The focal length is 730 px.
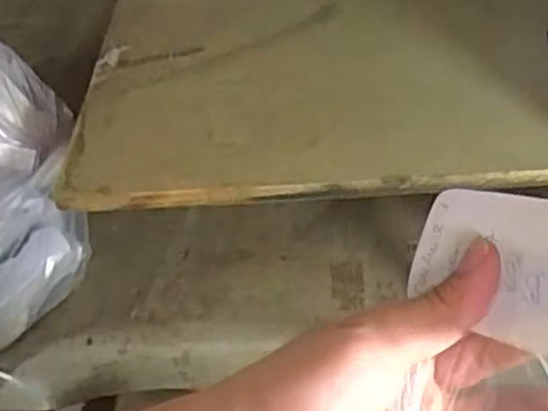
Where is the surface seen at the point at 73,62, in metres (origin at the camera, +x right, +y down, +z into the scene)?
(-0.331, -0.237, 1.237)

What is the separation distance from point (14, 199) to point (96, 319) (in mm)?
154

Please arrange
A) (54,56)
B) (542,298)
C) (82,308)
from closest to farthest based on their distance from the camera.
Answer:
(542,298) < (82,308) < (54,56)

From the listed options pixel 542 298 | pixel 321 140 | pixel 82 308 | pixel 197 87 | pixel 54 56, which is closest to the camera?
pixel 542 298

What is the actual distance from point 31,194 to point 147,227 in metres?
0.14

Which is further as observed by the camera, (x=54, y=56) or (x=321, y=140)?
(x=54, y=56)

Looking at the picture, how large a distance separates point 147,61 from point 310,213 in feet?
0.87

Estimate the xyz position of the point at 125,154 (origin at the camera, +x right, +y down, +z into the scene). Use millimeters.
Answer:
(-123, -42, 620)

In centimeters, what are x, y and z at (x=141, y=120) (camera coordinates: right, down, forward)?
(-11.5, -7.4, 65.0)

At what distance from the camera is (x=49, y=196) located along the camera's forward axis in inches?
33.69

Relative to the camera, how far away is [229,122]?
0.60 m

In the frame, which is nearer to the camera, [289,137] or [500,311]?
[500,311]

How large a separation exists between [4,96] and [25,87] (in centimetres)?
4.0

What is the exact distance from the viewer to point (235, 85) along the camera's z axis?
0.64 metres

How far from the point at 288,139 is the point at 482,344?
0.34m

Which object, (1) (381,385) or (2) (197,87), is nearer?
(1) (381,385)

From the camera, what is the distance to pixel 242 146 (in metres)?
0.59

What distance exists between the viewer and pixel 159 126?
0.64 metres

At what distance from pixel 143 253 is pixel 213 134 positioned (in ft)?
1.06

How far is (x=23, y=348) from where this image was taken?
0.78 m

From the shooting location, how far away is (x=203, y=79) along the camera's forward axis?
0.67 m

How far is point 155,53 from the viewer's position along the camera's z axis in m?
0.72

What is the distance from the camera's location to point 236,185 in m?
0.57
